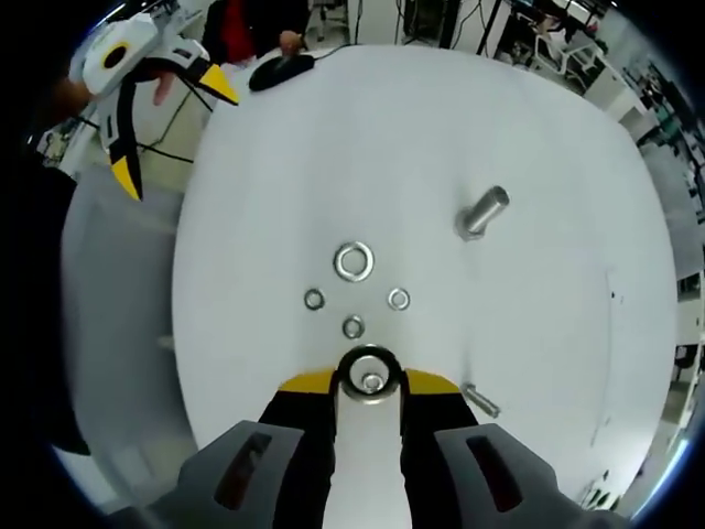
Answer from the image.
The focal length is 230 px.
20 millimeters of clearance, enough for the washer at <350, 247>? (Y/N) N.
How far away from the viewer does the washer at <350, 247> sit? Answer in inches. 8.2
